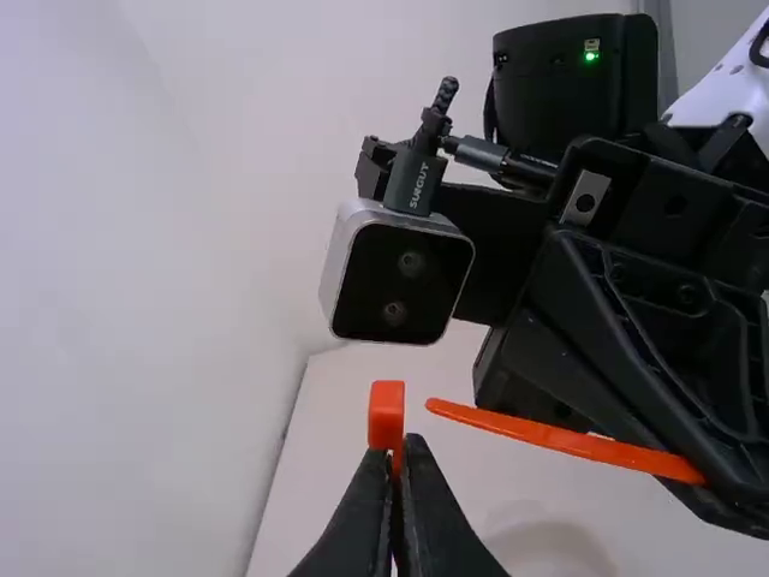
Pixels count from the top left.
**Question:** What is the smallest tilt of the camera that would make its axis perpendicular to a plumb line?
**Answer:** About 22 degrees.

